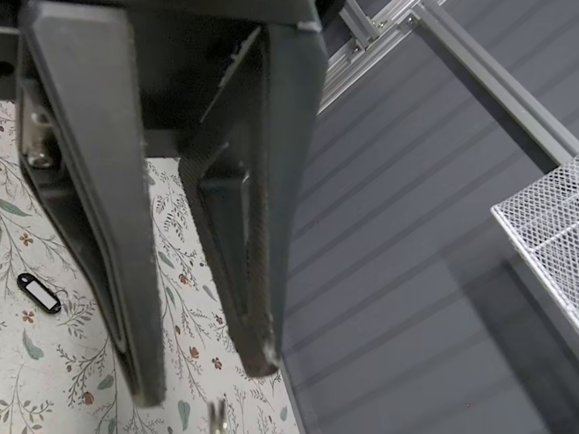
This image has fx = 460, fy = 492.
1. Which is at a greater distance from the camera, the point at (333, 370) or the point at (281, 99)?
I'd go with the point at (333, 370).
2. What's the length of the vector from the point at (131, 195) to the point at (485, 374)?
Straight line: 23 inches.
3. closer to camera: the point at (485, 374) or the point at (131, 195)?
Should be the point at (131, 195).
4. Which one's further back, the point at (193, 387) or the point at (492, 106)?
The more distant is the point at (492, 106).
